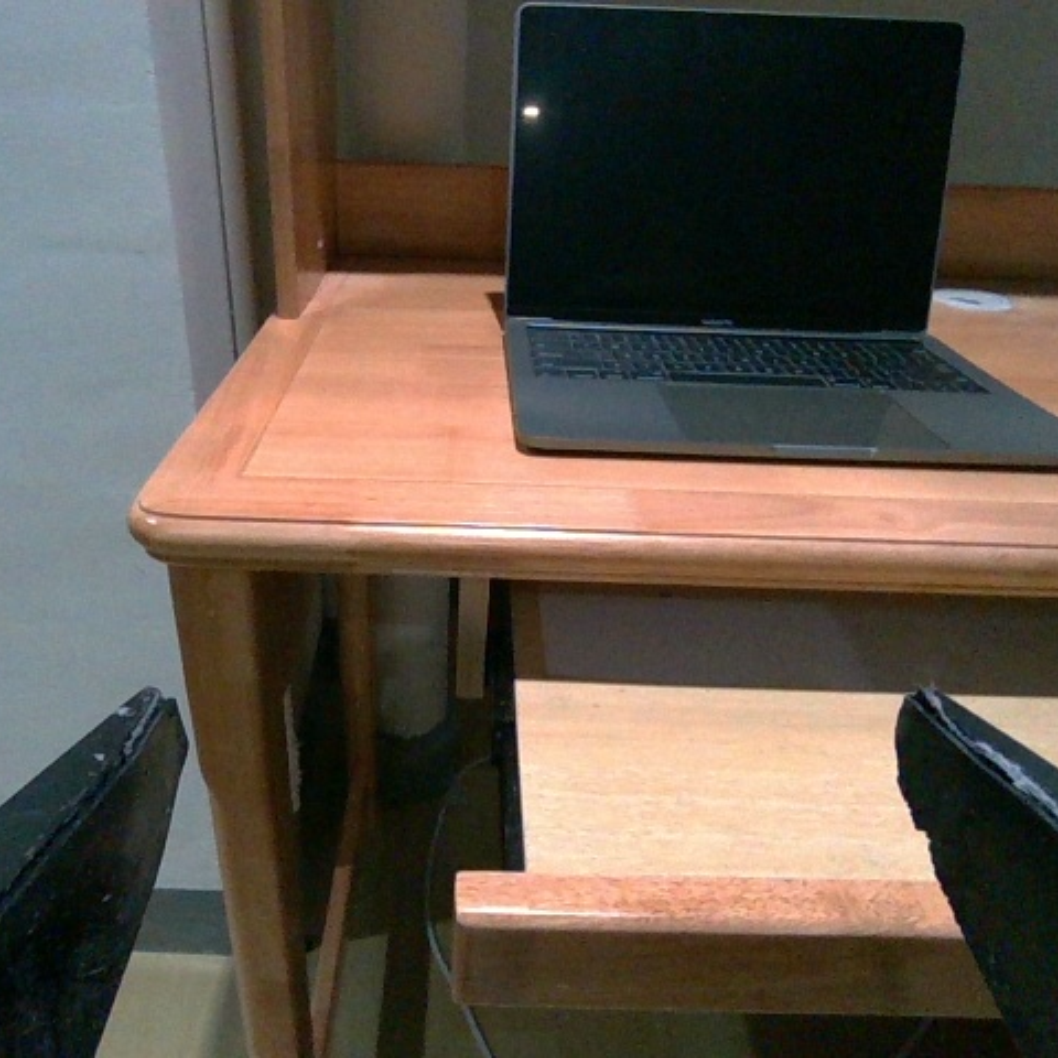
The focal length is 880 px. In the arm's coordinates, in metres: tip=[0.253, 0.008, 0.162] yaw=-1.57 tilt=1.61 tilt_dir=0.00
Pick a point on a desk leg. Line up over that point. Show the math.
Desk leg: at (236, 618)
Where the gripper would land: below the picture
Error right in the picture ~ -0.110 m
Error up in the picture ~ 0.267 m
Picture right, in the arm's axes = (cos(yaw), sin(yaw)) = (cos(-1.57), sin(-1.57)) = (0.001, -1.000)
Picture up, in the arm's axes = (-sin(yaw), cos(yaw)) = (1.000, 0.001)
Move = error right * picture right + error up * picture up = -0.110 * (0.001, -1.000) + 0.267 * (1.000, 0.001) = (0.267, 0.110) m
New position = tip + move = (0.253, 0.008) + (0.267, 0.110) = (0.520, 0.118) m
Distance to move = sqrt(0.267**2 + 0.110**2) = 0.289 m
Lined up before the move (within 0.02 m)? 0.289 >= 0.02, so no
